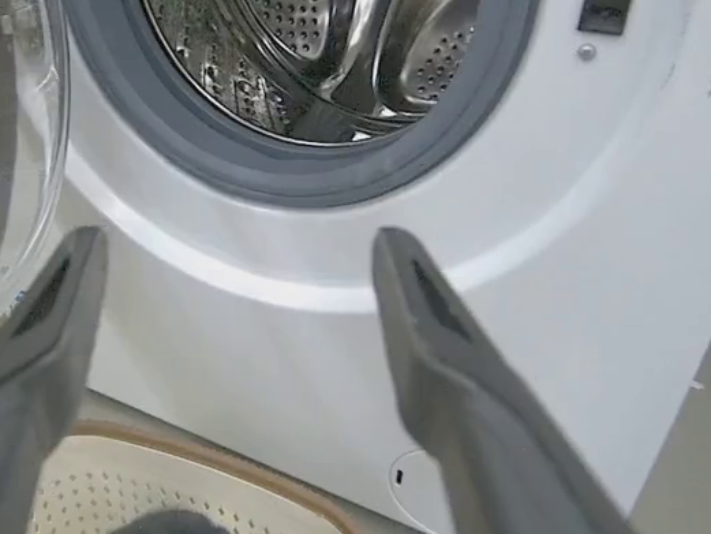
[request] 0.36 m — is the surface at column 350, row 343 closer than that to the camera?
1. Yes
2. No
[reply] 2. No
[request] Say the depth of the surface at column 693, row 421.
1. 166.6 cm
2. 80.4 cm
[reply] 2. 80.4 cm
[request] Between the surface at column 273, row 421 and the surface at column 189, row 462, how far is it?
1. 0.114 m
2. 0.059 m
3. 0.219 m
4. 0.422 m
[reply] 1. 0.114 m
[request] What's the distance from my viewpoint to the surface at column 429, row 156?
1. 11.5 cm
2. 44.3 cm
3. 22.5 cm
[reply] 2. 44.3 cm
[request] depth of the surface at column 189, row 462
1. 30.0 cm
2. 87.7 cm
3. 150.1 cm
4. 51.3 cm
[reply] 4. 51.3 cm
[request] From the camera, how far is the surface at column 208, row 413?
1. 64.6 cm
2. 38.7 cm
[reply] 1. 64.6 cm
